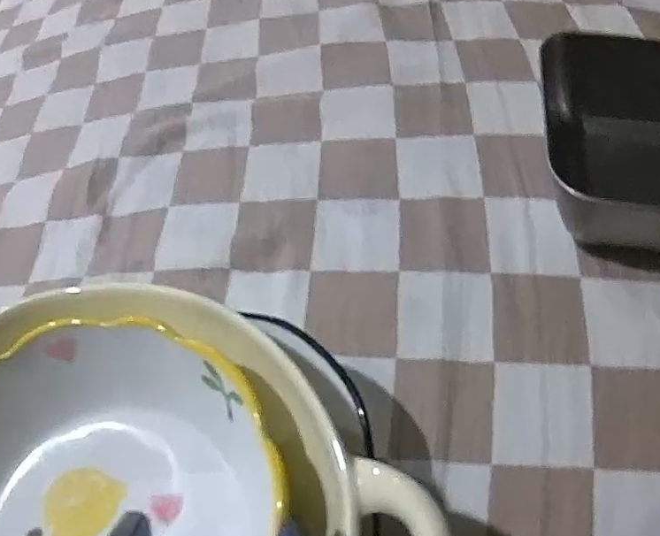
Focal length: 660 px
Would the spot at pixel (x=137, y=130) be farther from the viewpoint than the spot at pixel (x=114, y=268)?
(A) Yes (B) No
(A) Yes
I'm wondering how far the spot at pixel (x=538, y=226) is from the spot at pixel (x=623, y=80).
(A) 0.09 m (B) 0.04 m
(A) 0.09 m
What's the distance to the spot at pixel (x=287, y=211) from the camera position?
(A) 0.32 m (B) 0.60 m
(A) 0.32 m
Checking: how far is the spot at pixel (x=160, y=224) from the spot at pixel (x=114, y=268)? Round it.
0.03 m
